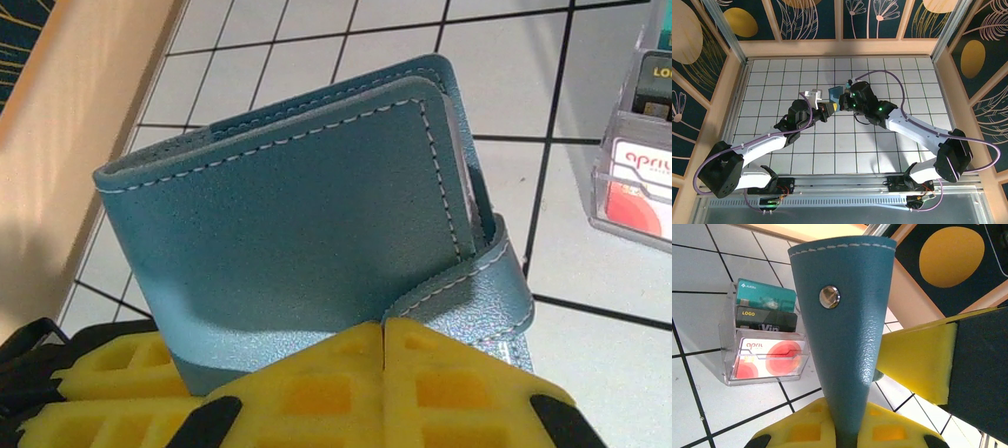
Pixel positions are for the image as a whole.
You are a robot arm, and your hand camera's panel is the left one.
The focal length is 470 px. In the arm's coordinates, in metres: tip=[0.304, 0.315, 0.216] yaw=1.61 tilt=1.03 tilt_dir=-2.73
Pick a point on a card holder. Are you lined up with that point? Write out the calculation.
Card holder: at (288, 232)
Going straight down, the gripper lands at: (576, 380)
Offset right in the image ≈ -0.003 m
Offset up in the image ≈ 0.018 m
Image right, in the arm's axes = (cos(yaw), sin(yaw)) = (cos(1.61), sin(1.61)) = (-0.039, 0.999)
Image up, in the arm's axes = (-sin(yaw), cos(yaw)) = (-0.999, -0.039)
Move = offset right * image right + offset up * image up = -0.003 * (-0.039, 0.999) + 0.018 * (-0.999, -0.039) = (-0.018, -0.004) m
Target = tip + move = (0.304, 0.315) + (-0.018, -0.004) = (0.286, 0.311) m
Distance to move = sqrt((-0.018)^2 + (-0.004)^2) = 0.018 m
Lined up (within 0.02 m)? 0.018 < 0.02, so yes
